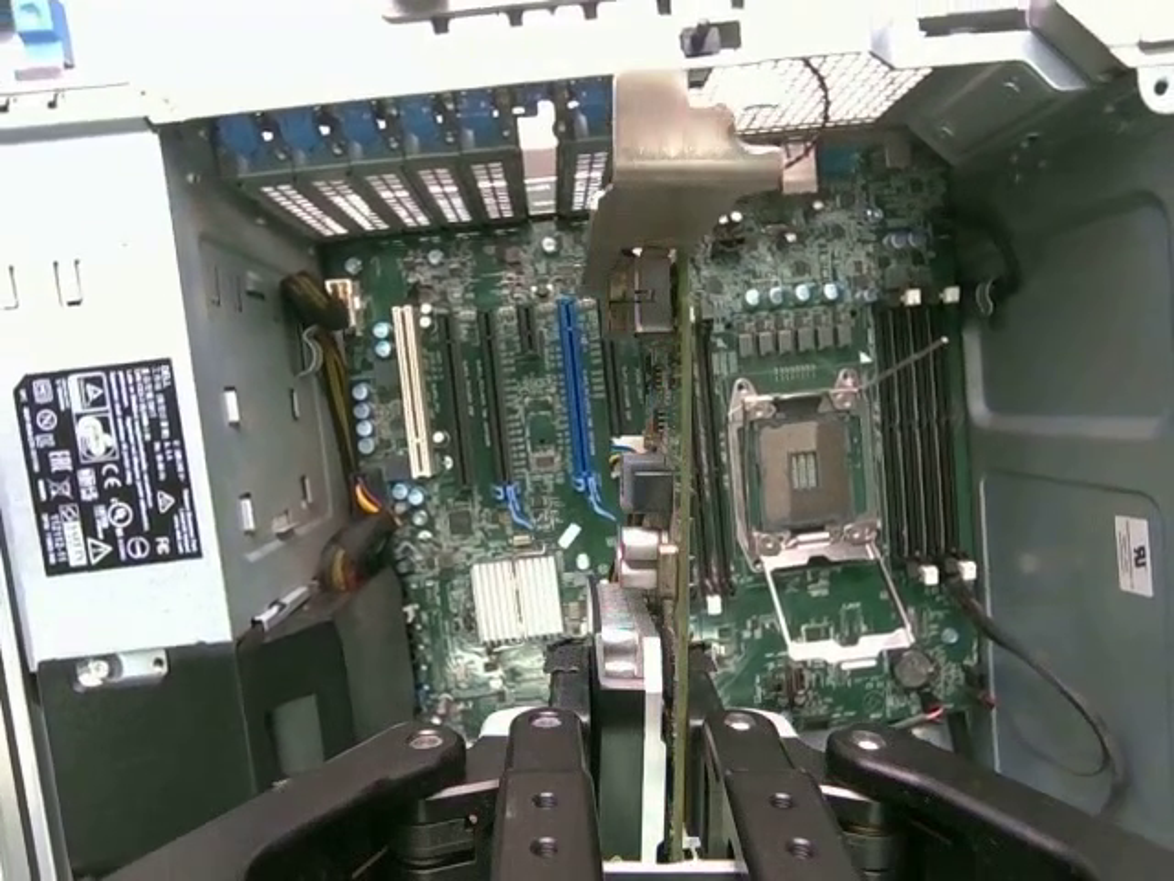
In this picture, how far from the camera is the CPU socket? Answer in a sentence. Seen from the camera, the CPU socket lies at a depth of 379 millimetres.
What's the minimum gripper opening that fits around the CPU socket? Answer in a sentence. Width-wise, the CPU socket comes in at 77 millimetres.
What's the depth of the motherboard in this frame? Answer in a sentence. The motherboard appears at a camera distance of 372 millimetres.
